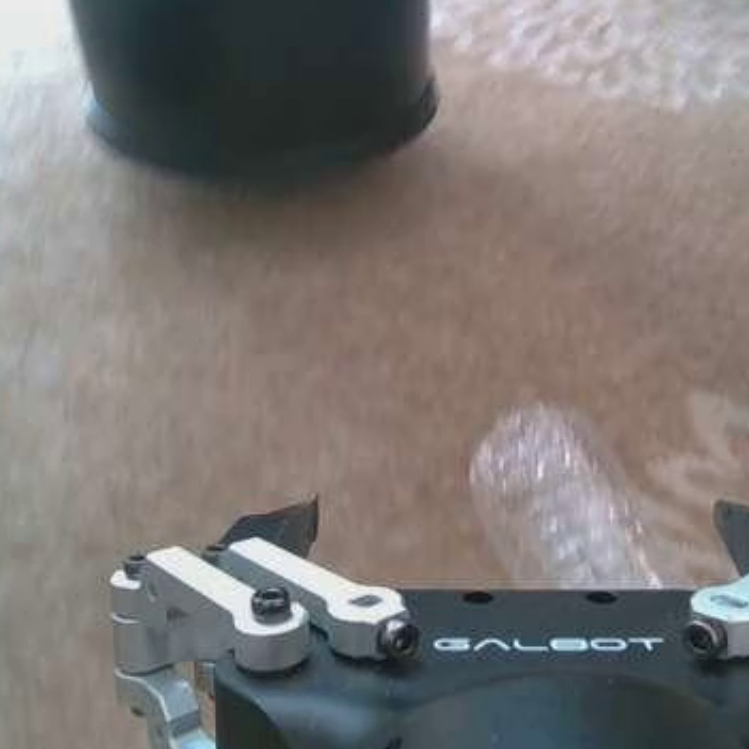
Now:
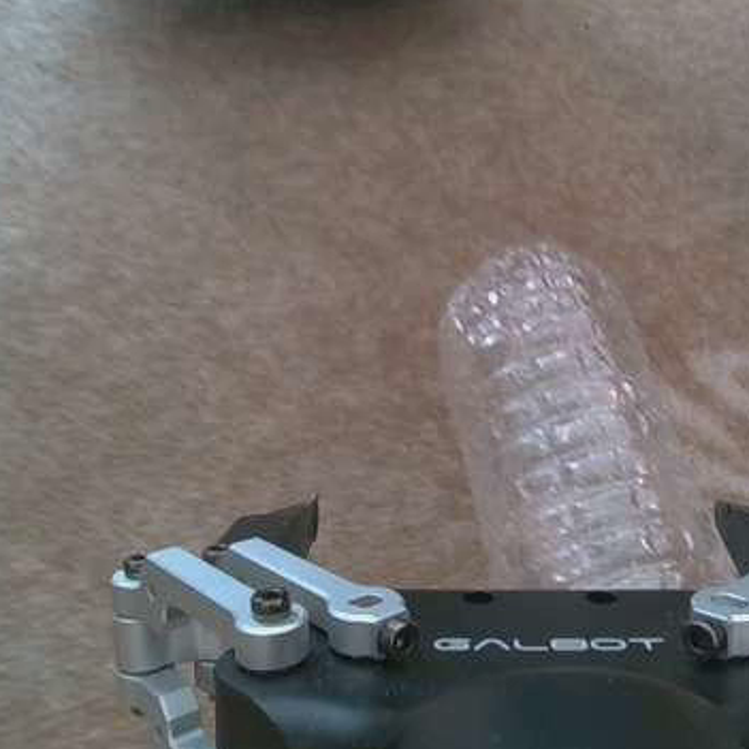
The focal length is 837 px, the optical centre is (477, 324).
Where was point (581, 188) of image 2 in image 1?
[538, 342]
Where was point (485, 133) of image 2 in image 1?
[454, 306]
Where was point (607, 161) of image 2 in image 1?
[553, 316]
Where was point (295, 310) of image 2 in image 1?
[343, 477]
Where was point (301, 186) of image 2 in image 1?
[321, 373]
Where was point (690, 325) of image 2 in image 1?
[644, 441]
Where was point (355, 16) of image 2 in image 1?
[327, 219]
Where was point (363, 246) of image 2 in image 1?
[382, 416]
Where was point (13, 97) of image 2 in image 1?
[66, 329]
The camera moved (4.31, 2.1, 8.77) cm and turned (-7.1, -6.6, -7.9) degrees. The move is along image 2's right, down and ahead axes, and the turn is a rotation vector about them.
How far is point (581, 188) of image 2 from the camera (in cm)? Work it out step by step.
Same point in image 1: (538, 342)
Lens distortion: small
Corrected for the turn = (538, 342) rotated by (7.1, 6.6, 7.9) degrees = (641, 253)
Parallax in y = 253 − 188 = 65 px
Pixels from centre = 253 − 324 = -71 px
Depth = (focal length × move down − pixels from centre × move ahead) ÷ parallax = (837 × 2.1 − (-71) × 8.77) ÷ 65 = (1757.7 − (-622.67)) ÷ 65 = 2380.37 ÷ 65 = 36.6 cm
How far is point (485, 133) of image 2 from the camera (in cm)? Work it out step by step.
Same point in image 1: (454, 306)
Lens distortion: small
Corrected for the turn = (454, 306) rotated by (7.1, 6.6, 7.9) degrees = (561, 205)
Parallax in x = 561 − 485 = 76 px
Pixels from centre = 561 − 477 = 84 px
Depth = (focal length × move right − pixels from centre × move ahead) ÷ parallax = (837 × 4.31 − 84 × 8.77) ÷ 76 = (3607.47 − 736.68) ÷ 76 = 2870.79 ÷ 76 = 37.8 cm
